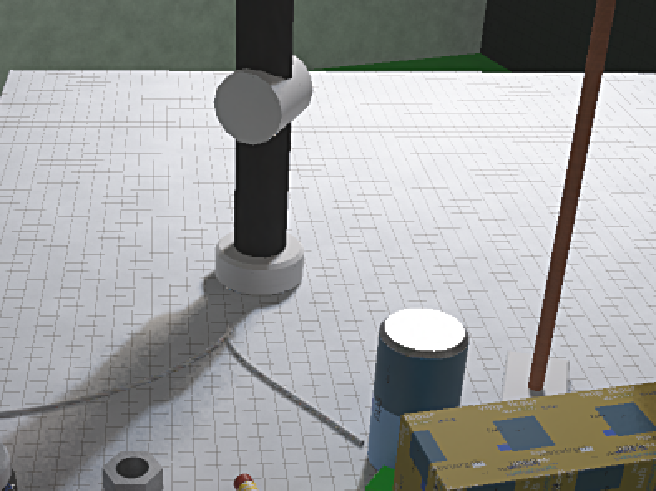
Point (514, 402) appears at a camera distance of 58.1 centimeters.
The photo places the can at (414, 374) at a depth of 79.2 centimeters.
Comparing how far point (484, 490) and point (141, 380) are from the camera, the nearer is point (484, 490).
